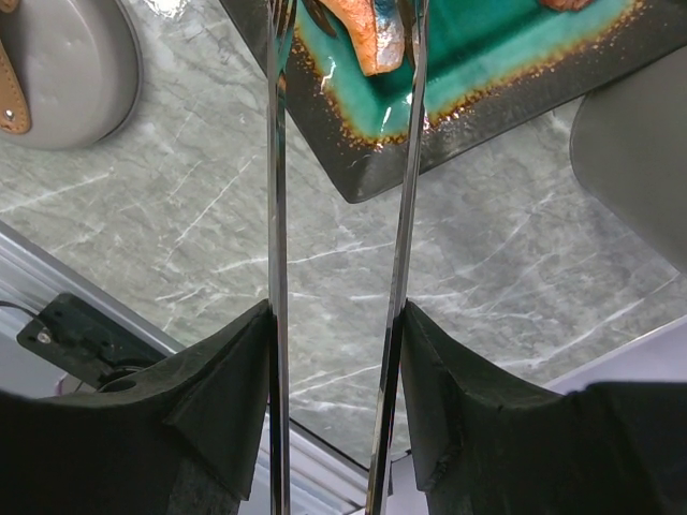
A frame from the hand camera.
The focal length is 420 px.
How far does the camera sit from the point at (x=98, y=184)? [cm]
I'd say 27.2 cm.

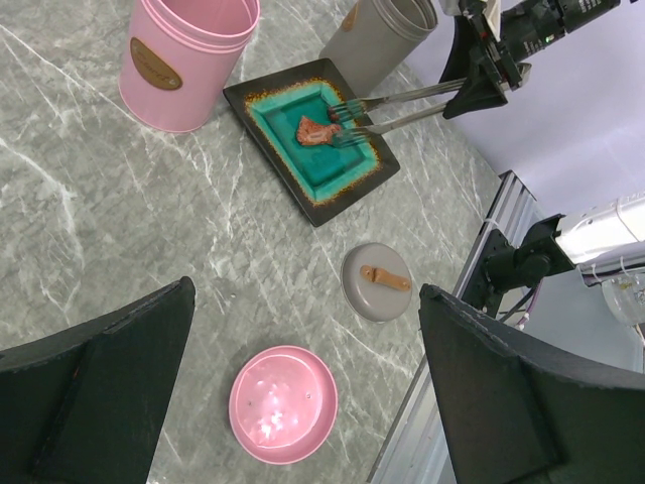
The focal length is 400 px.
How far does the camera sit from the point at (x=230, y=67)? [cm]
I'd say 39.2 cm.

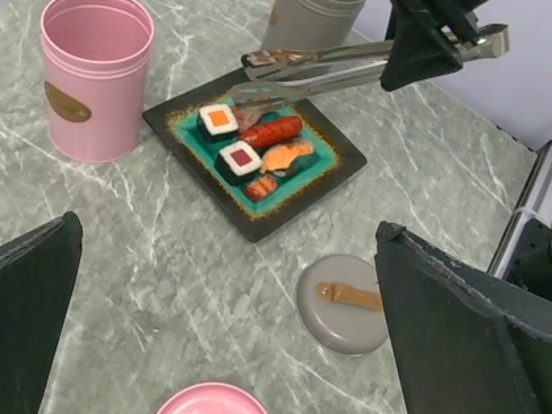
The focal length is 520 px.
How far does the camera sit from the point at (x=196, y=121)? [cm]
I'd say 62.1 cm.

